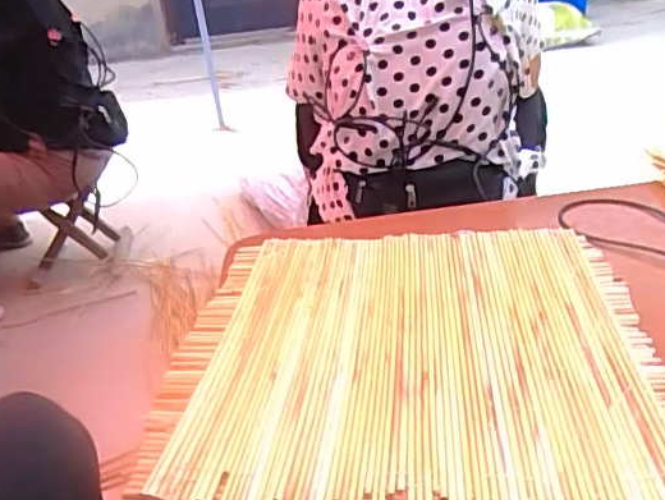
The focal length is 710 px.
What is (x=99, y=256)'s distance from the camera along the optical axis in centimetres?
195.4

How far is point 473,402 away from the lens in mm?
639

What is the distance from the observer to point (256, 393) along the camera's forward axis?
2.237ft

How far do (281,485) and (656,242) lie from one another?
664mm

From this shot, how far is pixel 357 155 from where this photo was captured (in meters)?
1.27

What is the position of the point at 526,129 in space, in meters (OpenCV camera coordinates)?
(0.432, -0.267, 1.600)

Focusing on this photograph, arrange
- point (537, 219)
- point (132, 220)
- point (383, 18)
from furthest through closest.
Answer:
point (132, 220)
point (383, 18)
point (537, 219)

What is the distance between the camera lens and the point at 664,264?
0.90m

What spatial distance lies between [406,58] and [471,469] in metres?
0.84

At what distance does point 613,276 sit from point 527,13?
26.64 inches

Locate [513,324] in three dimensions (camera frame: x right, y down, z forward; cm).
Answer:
(19.4, 8.0, 76.2)

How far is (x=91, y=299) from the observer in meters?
1.80

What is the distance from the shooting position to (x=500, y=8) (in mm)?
1226

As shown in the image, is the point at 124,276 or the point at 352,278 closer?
the point at 352,278

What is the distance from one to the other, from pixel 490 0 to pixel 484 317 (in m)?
0.68

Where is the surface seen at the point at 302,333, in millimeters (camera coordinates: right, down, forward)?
(-33, 92, 786)

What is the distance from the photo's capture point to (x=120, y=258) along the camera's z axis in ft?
6.34

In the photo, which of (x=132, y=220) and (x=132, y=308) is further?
(x=132, y=220)

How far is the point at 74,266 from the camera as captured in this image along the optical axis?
6.334 feet

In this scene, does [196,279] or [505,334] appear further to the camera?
[196,279]

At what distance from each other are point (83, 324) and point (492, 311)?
1178mm

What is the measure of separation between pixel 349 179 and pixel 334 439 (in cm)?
76.2

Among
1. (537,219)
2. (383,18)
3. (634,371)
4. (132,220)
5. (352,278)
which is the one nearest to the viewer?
(634,371)
